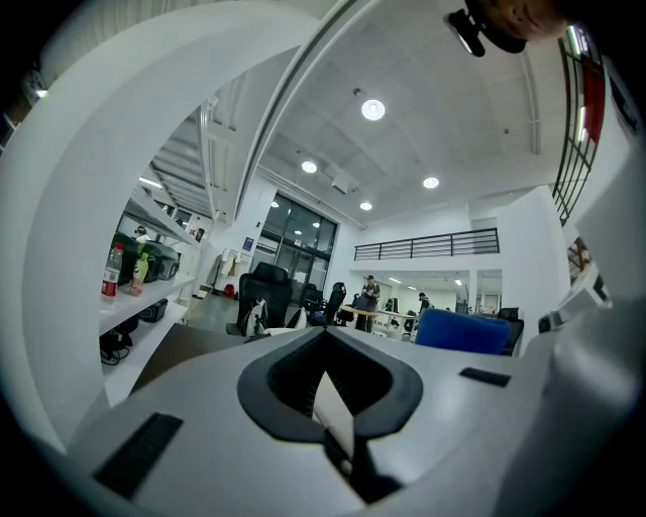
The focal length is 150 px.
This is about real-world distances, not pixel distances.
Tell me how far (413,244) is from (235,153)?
20.089ft

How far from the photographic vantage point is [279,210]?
19.915 ft

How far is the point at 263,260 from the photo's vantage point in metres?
5.572

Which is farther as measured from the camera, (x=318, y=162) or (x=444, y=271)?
(x=318, y=162)

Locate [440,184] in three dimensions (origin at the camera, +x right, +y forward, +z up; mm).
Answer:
(4504, 4668, 2672)

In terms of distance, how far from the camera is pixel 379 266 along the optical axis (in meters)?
6.302

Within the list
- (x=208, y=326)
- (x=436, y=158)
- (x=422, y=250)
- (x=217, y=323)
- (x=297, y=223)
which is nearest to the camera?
(x=208, y=326)

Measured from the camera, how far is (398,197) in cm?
606.2

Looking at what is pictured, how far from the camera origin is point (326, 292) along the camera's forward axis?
6583 millimetres

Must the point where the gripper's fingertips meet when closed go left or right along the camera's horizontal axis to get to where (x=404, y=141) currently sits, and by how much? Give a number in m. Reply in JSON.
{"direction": "right", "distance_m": 2.573}

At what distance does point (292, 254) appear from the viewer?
6266mm

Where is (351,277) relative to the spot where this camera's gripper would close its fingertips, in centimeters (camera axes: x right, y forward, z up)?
(142.0, 719.8, -107.0)

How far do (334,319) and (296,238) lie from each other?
458.3 centimetres

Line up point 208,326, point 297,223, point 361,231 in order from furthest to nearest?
point 361,231 → point 297,223 → point 208,326

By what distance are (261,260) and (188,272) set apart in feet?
8.348

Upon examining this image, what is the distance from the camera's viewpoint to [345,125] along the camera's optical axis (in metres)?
3.926

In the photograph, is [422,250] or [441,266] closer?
[441,266]

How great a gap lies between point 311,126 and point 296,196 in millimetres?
2750

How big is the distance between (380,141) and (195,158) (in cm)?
533.2

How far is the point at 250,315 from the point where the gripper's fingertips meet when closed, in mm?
1052

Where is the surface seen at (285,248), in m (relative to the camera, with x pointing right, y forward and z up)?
(-1.526, 6.121, 0.217)

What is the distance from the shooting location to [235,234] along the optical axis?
15.740ft

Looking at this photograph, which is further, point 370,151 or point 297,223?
point 297,223

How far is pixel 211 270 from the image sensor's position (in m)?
4.279

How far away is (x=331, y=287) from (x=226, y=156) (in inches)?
234.64

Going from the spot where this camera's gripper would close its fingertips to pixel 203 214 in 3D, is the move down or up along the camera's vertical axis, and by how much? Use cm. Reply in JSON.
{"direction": "up", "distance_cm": 57.8}

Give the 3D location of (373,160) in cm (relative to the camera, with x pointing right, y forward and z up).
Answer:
(185.6, 484.6, 340.2)
